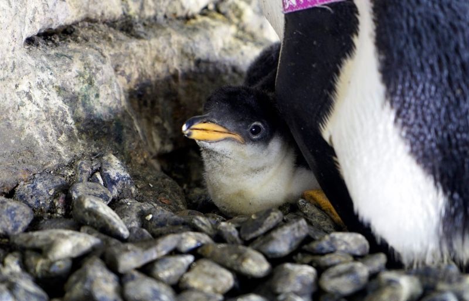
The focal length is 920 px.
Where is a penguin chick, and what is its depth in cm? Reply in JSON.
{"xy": [247, 152], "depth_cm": 63.0}
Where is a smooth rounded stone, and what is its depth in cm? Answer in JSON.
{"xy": [57, 243], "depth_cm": 49.3}
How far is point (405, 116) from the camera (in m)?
0.509
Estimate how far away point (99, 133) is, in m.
0.636
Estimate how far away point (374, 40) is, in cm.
50.8
